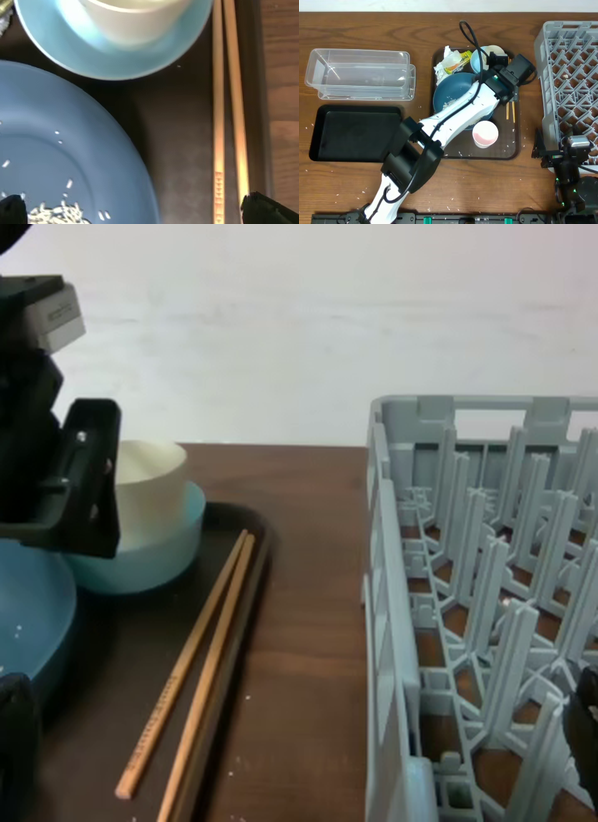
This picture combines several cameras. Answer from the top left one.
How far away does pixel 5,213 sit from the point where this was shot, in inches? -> 3.1 in
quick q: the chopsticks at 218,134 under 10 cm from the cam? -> No
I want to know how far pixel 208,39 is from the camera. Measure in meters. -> 0.200 m
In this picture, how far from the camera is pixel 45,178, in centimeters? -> 17.8 cm
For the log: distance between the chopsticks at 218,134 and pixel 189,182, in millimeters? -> 41 mm
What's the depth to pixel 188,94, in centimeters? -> 19.4 cm
